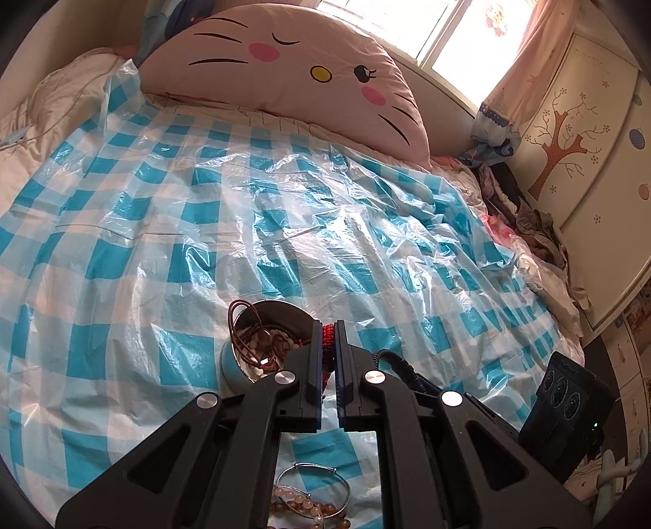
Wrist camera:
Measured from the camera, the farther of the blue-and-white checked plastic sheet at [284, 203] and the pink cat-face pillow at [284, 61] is the pink cat-face pillow.
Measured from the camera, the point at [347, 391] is 7.4 centimeters away.
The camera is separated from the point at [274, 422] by 6.3 centimeters.
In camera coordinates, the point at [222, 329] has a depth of 23.5 centimeters.
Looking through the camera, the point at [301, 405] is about 6.9 centimeters away.
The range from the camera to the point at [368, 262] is 38.5 centimeters.
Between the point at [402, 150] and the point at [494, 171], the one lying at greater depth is the point at [494, 171].
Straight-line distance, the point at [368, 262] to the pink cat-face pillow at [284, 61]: 67.4 centimeters.
